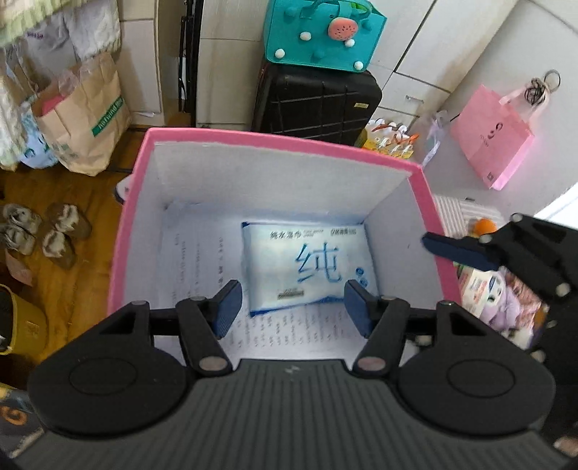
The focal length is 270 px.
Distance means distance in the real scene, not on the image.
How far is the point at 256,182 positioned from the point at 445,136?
43.54 inches

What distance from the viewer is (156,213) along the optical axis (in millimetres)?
186

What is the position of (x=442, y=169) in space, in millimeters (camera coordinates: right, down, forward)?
(676, -238, 1050)

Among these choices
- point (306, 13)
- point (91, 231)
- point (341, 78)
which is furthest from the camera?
point (91, 231)

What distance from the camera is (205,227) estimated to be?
0.778 ft

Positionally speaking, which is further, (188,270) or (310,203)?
(310,203)

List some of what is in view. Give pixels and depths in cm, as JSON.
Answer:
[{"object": "soft packs", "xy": [506, 300], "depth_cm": 26.3}, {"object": "printed paper sheet", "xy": [202, 268], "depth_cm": 22.2}, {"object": "pink-rimmed box", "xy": [275, 142], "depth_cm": 17.2}]

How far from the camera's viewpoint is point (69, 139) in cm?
57.3

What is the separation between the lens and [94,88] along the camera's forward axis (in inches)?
22.83

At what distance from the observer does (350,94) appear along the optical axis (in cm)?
69.1

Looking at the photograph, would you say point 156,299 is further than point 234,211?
No

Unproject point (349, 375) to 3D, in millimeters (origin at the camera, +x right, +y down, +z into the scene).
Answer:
(14, 36, 56)

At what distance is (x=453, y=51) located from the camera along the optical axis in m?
0.74

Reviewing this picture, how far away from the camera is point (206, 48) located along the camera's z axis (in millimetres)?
689

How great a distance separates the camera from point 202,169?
0.18 metres

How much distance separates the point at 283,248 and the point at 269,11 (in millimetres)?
589

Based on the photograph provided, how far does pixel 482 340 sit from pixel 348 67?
30.33 inches

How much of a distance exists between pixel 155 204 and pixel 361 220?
195 millimetres
